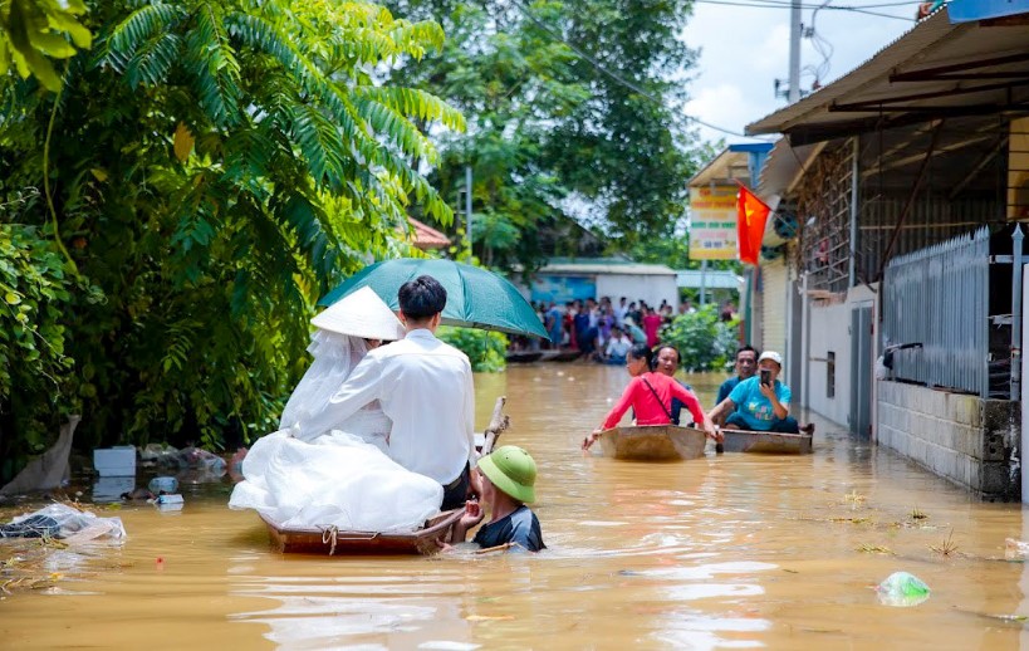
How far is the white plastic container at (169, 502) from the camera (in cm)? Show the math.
Edges: (154, 502), (184, 501)
Real size ≈ 22.6 cm
Size in pixels = √((184 − 154)² + (502 − 501)²) = 30 px
Focal length ≈ 1340 px
Distance from the camera = focal length × real size ÷ size in pixels = 1340 × 22.6 ÷ 30 = 1009.5 cm
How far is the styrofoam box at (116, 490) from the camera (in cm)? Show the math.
Edges: (91, 488), (135, 487)
Real size ≈ 35.9 cm
Size in pixels = √((135 − 91)² + (488 − 487)²) = 44 px
Distance from the camera = focal length × real size ÷ size in pixels = 1340 × 35.9 ÷ 44 = 1093.3 cm
